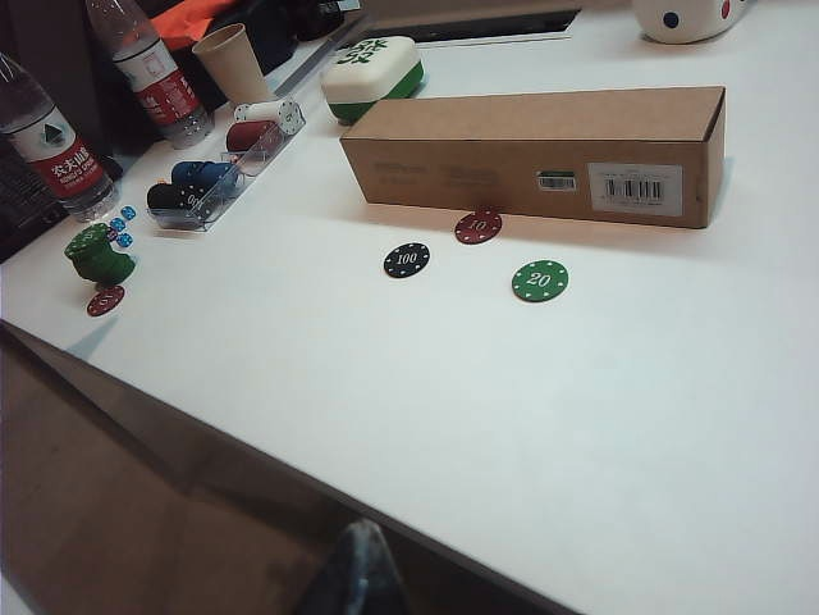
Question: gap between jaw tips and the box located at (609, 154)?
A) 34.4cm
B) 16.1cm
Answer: A) 34.4cm

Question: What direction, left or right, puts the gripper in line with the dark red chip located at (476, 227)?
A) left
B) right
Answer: B) right

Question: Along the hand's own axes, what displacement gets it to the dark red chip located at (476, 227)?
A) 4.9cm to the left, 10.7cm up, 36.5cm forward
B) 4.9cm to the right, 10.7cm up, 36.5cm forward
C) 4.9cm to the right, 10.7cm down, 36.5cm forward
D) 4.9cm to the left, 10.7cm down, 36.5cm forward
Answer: C) 4.9cm to the right, 10.7cm down, 36.5cm forward

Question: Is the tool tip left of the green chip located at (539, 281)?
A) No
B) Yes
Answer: B) Yes

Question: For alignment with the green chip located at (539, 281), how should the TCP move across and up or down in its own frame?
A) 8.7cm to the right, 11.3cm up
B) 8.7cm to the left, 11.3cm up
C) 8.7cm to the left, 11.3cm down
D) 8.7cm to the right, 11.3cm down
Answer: D) 8.7cm to the right, 11.3cm down

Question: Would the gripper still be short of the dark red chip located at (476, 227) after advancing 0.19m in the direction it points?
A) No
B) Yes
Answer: B) Yes

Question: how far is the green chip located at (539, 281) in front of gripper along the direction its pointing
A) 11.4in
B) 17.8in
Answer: A) 11.4in

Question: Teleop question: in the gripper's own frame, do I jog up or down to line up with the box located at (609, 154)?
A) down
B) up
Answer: A) down

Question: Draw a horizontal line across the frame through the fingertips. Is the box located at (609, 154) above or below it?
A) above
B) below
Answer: A) above

